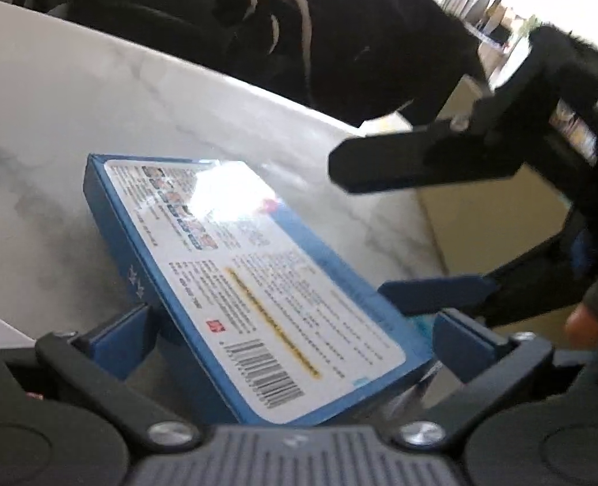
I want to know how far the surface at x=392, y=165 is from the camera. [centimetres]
11.2 centimetres
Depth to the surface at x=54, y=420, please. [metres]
0.060 metres
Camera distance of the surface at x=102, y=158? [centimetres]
18.9 centimetres
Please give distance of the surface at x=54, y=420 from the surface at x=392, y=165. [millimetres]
99 millimetres
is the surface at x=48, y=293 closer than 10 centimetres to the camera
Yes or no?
no
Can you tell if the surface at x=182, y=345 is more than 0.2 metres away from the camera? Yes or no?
no
